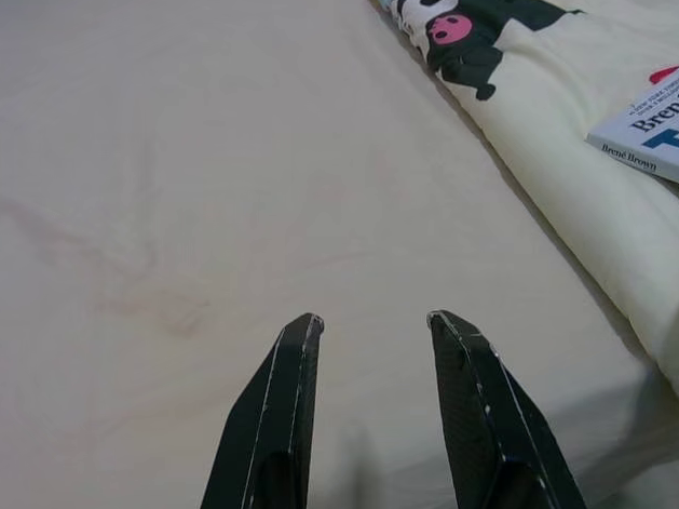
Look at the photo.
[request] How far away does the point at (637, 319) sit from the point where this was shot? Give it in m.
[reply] Somewhere near 0.249 m.
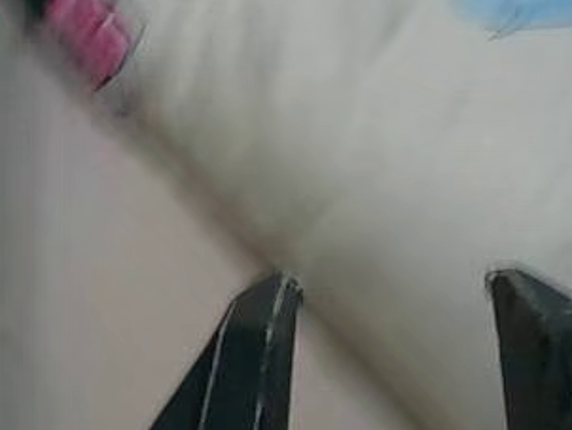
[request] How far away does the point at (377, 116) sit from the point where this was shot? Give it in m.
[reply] Somewhere near 0.242 m.
